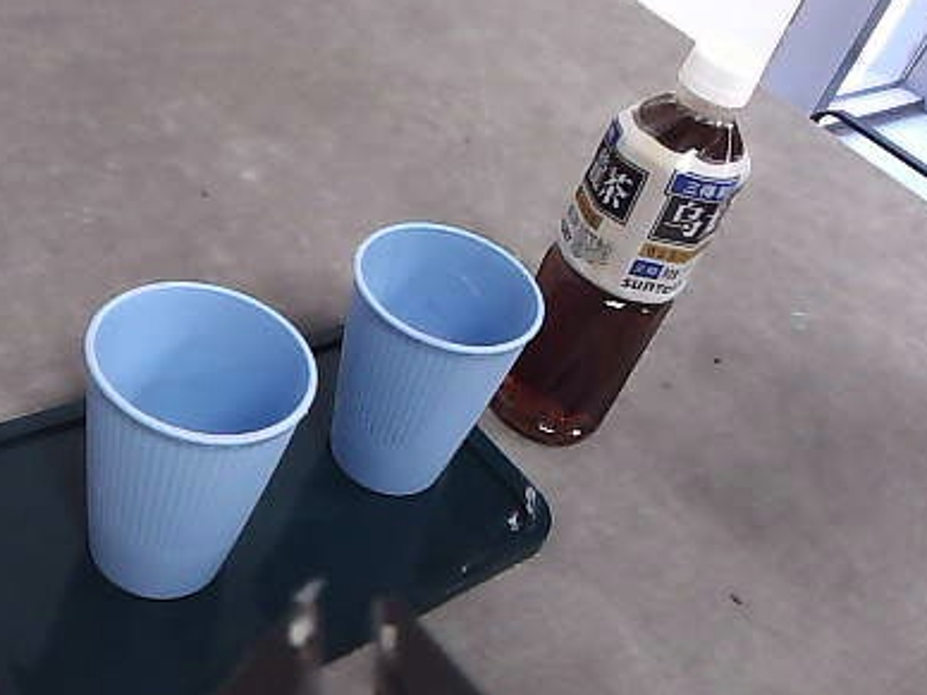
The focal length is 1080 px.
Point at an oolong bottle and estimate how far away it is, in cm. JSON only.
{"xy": [631, 254], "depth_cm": 46.6}
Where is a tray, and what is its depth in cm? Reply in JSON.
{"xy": [22, 586], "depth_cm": 42.4}
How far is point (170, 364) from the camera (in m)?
0.425
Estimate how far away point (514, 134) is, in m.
0.810
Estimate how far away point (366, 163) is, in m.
0.726
